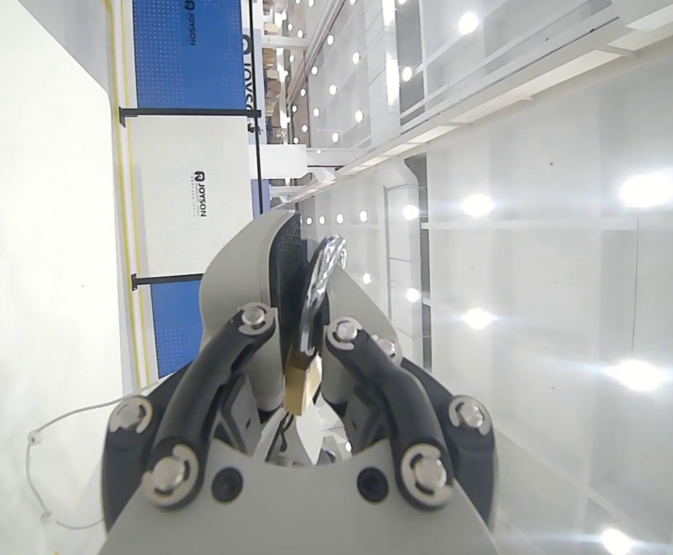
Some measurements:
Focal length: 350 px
<question>So how far away from us is the spot at (599,281) in this picture in m?</question>
<answer>4.95 m</answer>
<question>Let me know the depth of the spot at (491,247). (Unit: m)</question>
<answer>6.29 m</answer>
<question>Which is the more faraway one, the spot at (494,185) or the spot at (240,174)?</question>
<answer>The spot at (494,185)</answer>
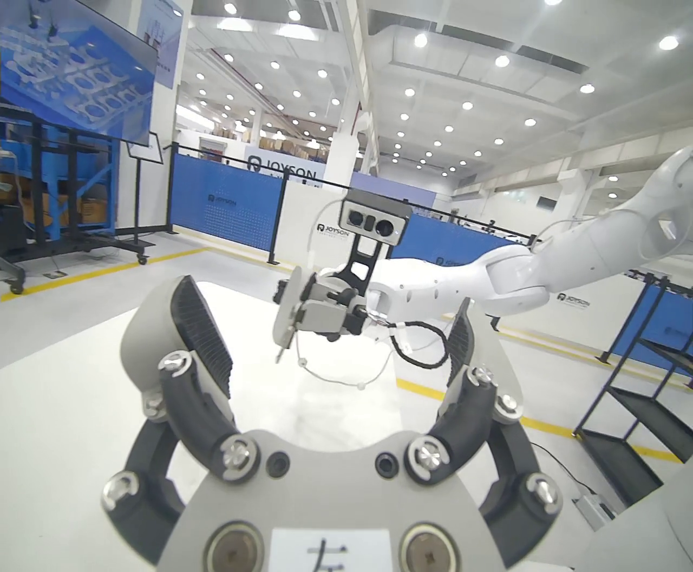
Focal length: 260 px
<question>So how far away from us is the spot at (128,273) in this picture in m?</question>
<answer>2.13 m</answer>
<question>Let me know the depth of the spot at (310,200). (Unit: m)</question>
<answer>3.26 m</answer>
<question>Which is the more faraway one, the spot at (107,221) or the spot at (357,37)?</question>
<answer>The spot at (357,37)</answer>
